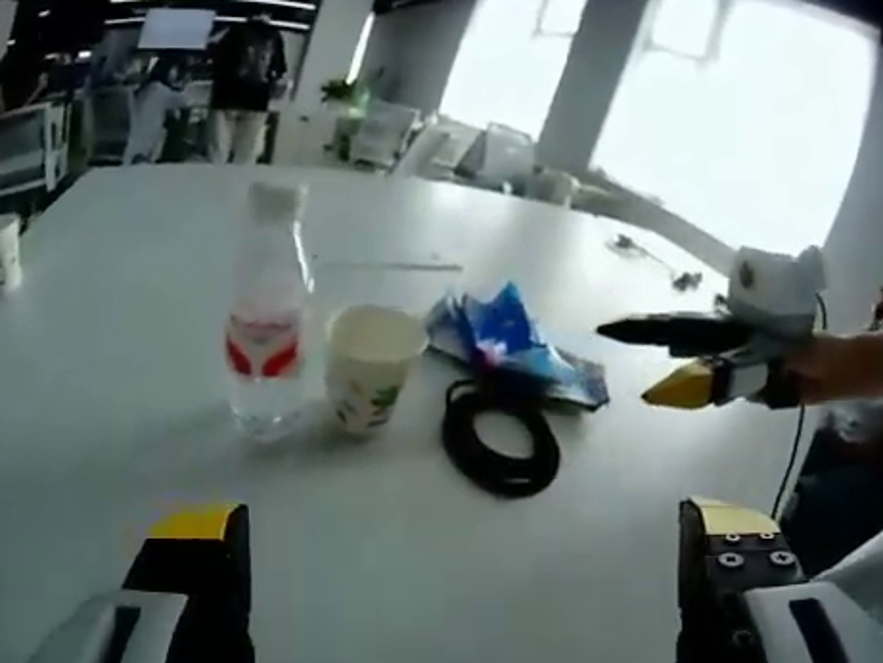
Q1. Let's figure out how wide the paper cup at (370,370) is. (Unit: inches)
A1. 2.2 in

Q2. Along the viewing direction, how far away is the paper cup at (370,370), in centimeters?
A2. 25.5 cm

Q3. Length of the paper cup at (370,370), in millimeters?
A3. 92 mm

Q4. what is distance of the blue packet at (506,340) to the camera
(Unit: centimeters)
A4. 43.1 cm

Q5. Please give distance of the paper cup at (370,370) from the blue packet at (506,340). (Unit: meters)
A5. 0.208 m

